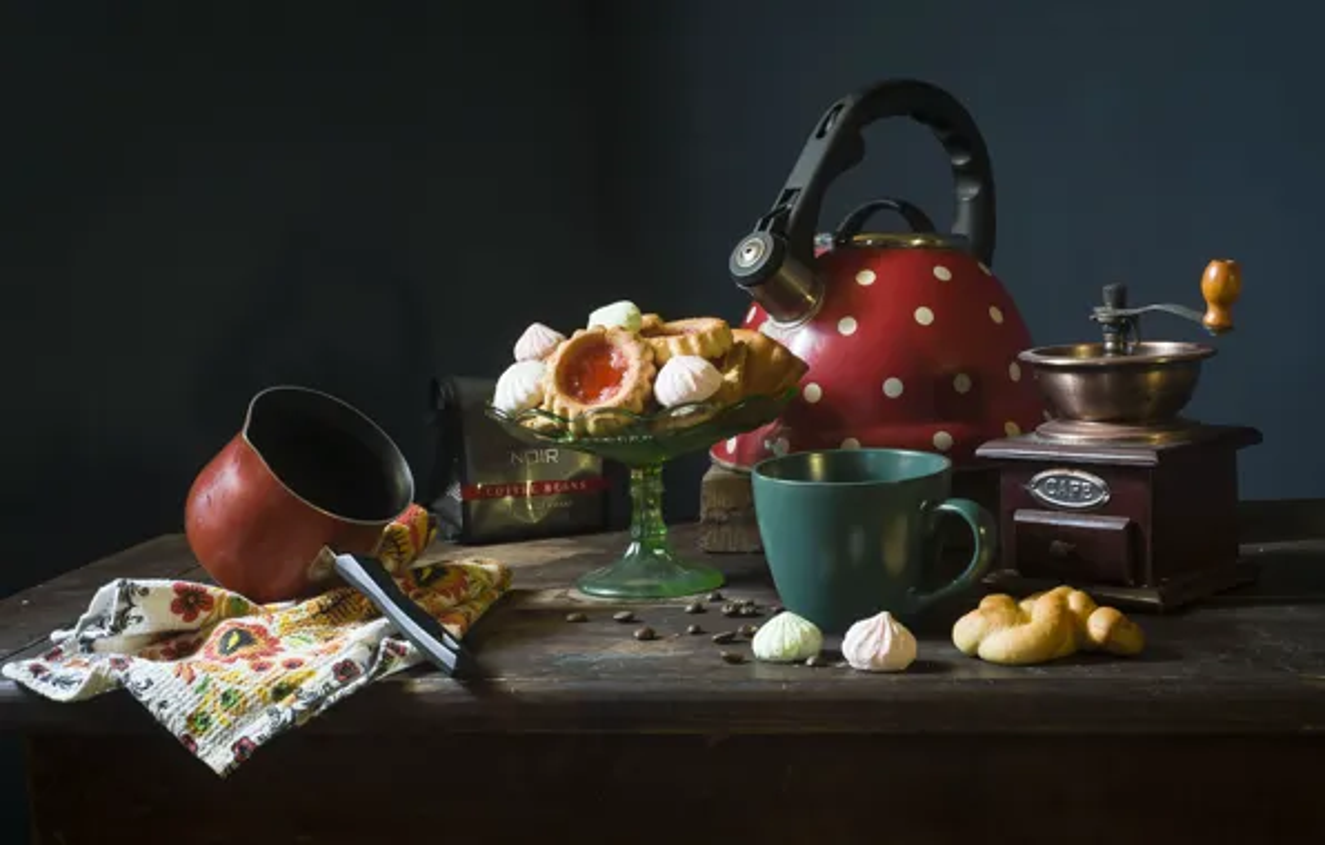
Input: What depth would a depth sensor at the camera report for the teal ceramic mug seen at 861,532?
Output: 102.6 centimeters.
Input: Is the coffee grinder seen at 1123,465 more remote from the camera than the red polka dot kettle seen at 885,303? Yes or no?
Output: No.
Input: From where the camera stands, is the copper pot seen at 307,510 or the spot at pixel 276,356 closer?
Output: The copper pot seen at 307,510.
